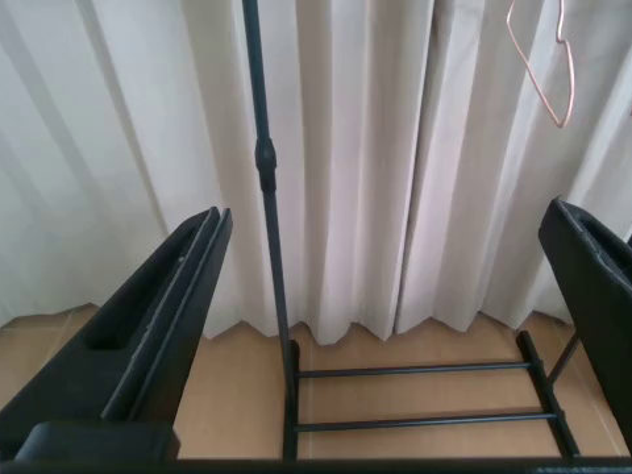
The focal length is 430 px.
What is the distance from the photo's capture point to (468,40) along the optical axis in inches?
31.76

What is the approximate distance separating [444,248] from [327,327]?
0.43m

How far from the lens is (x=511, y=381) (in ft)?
4.16

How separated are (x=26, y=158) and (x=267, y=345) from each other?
2.715 feet

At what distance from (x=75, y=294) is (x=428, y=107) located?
1214 millimetres

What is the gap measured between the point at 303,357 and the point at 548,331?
2.735 feet

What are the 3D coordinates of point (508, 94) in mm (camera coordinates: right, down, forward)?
(403, -299, 863)

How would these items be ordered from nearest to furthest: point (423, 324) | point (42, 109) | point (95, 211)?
1. point (42, 109)
2. point (95, 211)
3. point (423, 324)

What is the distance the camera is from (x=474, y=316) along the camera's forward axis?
145.8cm

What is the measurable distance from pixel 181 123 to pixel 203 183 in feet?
0.52

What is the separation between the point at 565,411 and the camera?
118.1cm

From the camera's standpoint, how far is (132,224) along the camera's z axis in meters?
1.17

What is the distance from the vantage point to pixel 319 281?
1213mm

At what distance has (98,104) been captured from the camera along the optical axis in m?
0.94

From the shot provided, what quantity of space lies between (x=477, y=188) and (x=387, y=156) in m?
0.26

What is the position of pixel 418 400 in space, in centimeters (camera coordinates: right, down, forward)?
(30.0, 48.1, 123.7)

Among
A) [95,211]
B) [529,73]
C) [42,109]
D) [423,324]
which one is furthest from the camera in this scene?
[423,324]

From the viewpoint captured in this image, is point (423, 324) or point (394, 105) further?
point (423, 324)

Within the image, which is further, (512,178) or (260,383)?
(260,383)

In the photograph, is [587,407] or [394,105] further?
[587,407]

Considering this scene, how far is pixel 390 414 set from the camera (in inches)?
47.67

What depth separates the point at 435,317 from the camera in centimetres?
141.9

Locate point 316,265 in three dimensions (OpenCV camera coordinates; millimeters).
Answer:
(4, 77, 1188)
